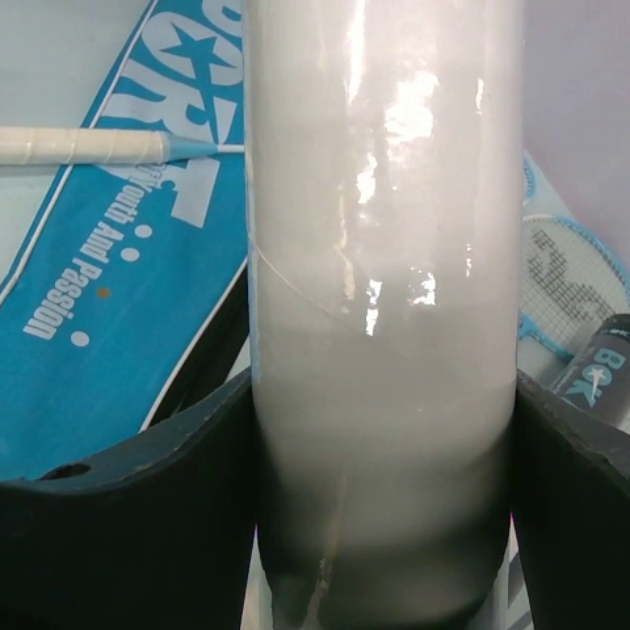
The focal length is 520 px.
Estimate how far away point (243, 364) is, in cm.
37.0
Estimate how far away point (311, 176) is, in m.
0.092
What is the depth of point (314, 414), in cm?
9.7
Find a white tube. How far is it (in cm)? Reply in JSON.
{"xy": [383, 104], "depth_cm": 8.8}
